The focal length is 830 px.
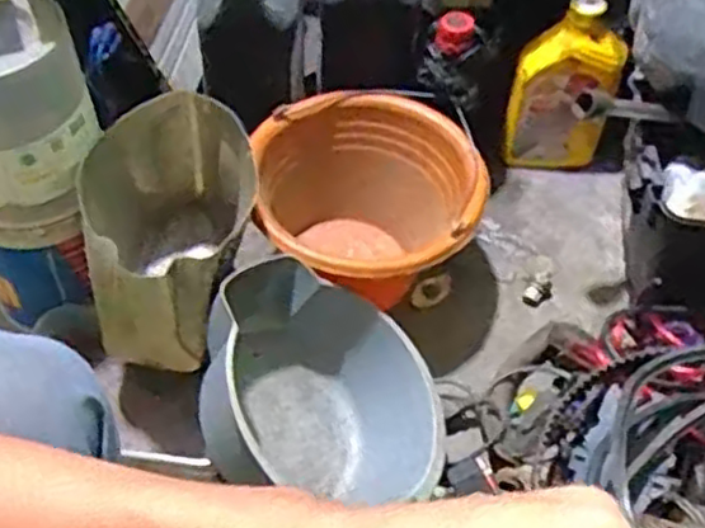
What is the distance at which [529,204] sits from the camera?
1.107 meters

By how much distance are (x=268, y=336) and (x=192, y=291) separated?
0.423 ft

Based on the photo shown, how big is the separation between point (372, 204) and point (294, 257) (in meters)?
0.255

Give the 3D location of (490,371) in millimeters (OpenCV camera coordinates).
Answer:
(142, 114, 911)

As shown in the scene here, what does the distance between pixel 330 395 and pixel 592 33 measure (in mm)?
497

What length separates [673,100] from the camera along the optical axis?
2.993 feet

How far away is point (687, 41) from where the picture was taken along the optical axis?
2.751 ft

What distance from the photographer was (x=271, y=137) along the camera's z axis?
36.96 inches

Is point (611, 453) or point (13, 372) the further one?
point (611, 453)

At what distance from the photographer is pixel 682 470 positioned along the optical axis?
766mm

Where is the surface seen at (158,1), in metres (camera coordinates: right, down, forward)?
(-0.224, -0.300, 0.948)

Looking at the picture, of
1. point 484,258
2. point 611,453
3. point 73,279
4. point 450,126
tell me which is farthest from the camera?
point 484,258

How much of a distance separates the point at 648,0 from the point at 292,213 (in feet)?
1.398

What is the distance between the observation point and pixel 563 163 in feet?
3.704

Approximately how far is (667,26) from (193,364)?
54.9 cm

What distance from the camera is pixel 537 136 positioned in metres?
1.107

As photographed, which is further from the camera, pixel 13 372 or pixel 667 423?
pixel 667 423

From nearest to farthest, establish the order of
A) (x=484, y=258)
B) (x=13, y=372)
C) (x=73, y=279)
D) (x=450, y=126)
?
(x=13, y=372), (x=73, y=279), (x=450, y=126), (x=484, y=258)

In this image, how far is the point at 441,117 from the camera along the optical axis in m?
0.972

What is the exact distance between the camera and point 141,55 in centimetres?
92.2

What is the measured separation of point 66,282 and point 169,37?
311mm

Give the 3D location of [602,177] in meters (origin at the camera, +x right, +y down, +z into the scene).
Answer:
(0.306, -0.107, 1.122)

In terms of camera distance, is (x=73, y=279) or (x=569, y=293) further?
(x=569, y=293)
